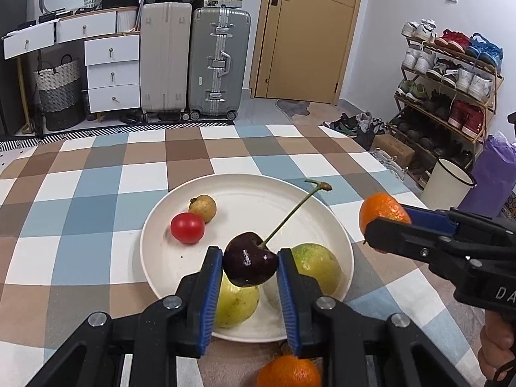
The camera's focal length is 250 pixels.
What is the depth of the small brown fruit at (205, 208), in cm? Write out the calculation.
Physical span ≈ 3.2 cm
Endpoints: (192, 199), (215, 215)
Span in pixels = sqrt((215 - 192)^2 + (215 - 199)^2) = 28 px
Distance = focal length * physical span / span in pixels = 250 * 3.2 / 28 = 28.6 cm
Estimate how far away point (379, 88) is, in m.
2.25
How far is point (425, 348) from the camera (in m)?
0.04
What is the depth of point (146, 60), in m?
1.49
